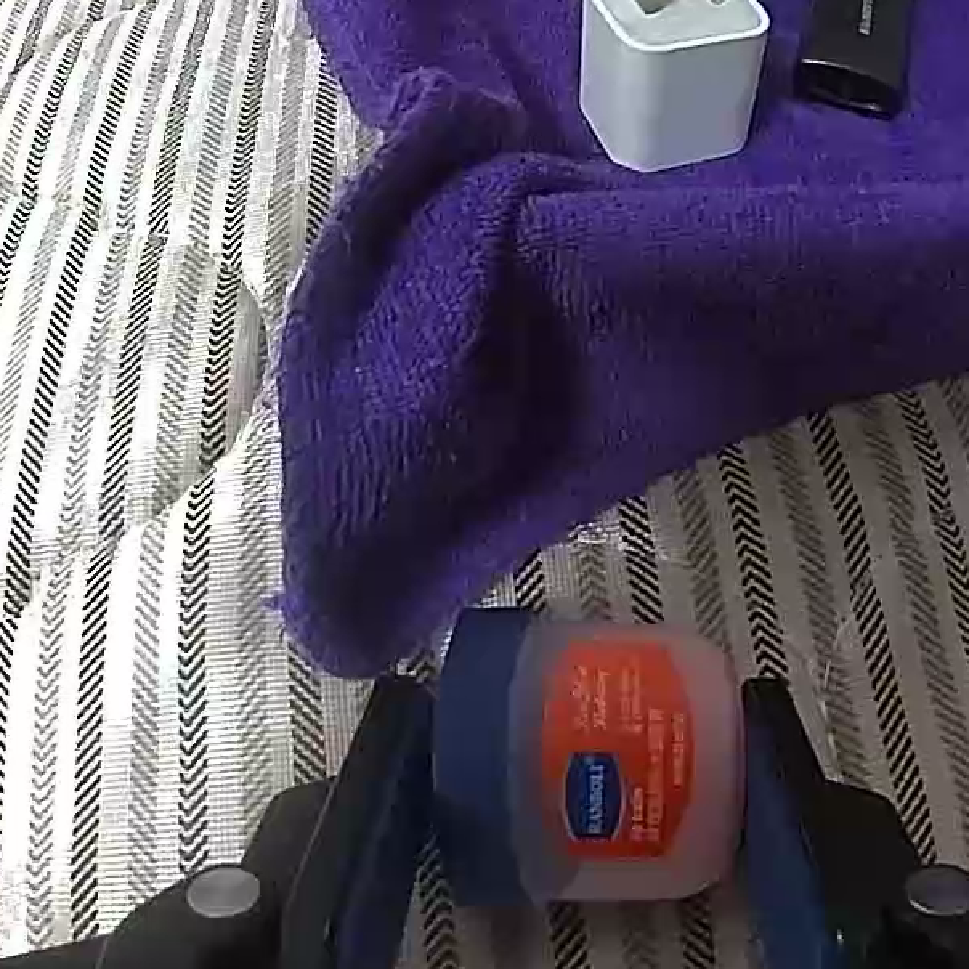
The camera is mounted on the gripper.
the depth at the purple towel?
about 12.1 cm
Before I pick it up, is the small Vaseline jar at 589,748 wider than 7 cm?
nope
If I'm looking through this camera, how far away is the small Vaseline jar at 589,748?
about 10.4 cm
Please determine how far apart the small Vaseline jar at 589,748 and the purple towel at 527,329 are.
about 5.1 cm
